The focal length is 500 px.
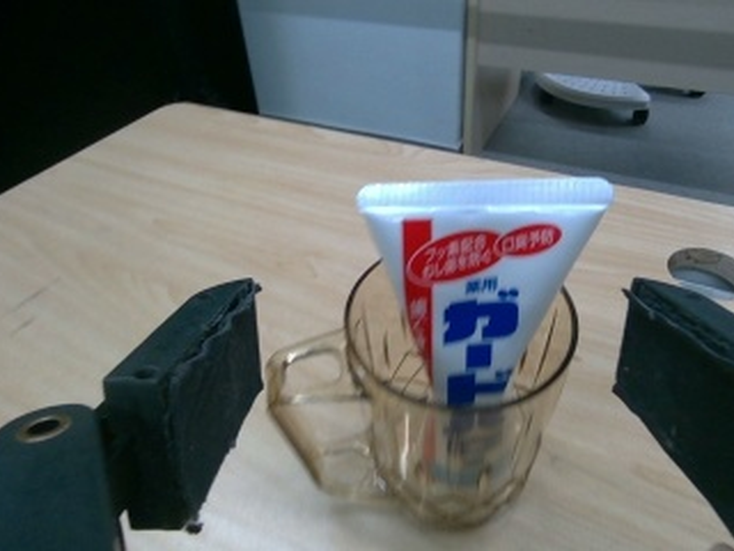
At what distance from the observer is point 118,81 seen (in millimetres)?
1415

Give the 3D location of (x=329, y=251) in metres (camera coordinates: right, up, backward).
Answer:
(-0.026, 0.017, -0.356)

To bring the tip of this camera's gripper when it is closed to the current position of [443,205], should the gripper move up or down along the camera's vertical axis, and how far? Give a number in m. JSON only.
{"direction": "up", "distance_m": 0.024}

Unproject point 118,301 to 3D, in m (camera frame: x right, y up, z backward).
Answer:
(-0.163, -0.017, -0.336)

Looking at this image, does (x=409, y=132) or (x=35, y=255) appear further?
(x=409, y=132)

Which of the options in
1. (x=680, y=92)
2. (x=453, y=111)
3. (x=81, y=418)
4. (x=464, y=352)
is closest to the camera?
(x=81, y=418)

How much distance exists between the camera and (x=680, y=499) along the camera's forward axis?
0.682ft

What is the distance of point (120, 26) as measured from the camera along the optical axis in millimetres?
1364

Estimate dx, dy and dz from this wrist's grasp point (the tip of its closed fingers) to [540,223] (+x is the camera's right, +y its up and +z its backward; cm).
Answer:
(2.9, 2.0, -1.3)

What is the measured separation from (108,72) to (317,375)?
4.705ft

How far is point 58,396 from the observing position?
283 millimetres

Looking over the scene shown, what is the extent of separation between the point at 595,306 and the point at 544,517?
0.14 meters

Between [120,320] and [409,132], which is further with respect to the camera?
[409,132]

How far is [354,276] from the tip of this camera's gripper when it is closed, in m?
0.22

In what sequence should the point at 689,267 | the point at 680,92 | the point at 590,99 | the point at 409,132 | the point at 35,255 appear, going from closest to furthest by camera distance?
the point at 689,267, the point at 35,255, the point at 409,132, the point at 590,99, the point at 680,92

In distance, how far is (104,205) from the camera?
0.43 m

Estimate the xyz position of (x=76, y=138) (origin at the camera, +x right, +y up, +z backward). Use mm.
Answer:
(-778, 368, -1381)

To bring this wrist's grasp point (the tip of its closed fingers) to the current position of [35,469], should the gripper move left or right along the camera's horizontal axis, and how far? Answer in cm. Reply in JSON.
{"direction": "left", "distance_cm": 5.1}

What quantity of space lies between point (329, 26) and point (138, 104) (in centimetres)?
60.0

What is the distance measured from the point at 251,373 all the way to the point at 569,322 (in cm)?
11.6

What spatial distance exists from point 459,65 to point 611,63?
1.245 feet

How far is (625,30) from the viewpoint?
3.692 feet

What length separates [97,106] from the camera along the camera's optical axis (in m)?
1.39

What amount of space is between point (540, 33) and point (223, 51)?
910 millimetres

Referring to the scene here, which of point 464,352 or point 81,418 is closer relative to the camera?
point 81,418

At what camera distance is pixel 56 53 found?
50.01 inches

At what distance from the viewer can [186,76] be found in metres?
1.54
